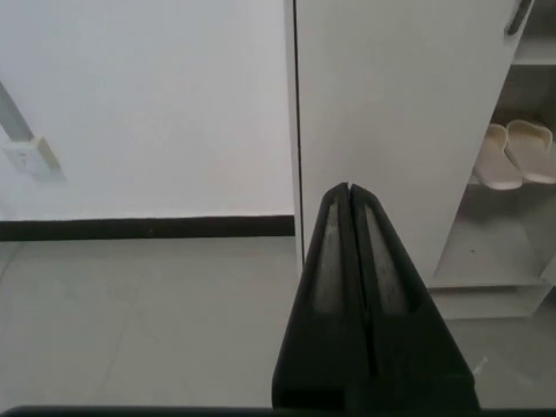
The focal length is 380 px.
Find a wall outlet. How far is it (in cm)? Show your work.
Pixel: (30, 155)
Edge pixels: (22, 141), (42, 175)
Span in the image = √((42 - 22)² + (175 - 141)²) = 39 px
Physical span ≈ 8.4 cm
Depth = focal length · physical span / span in the image = 380 · 8.4 / 39 = 81.8 cm
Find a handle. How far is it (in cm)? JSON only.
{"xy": [511, 28], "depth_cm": 42.0}
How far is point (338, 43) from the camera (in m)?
0.416
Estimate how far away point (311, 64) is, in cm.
42.9
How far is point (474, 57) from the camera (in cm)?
44.3
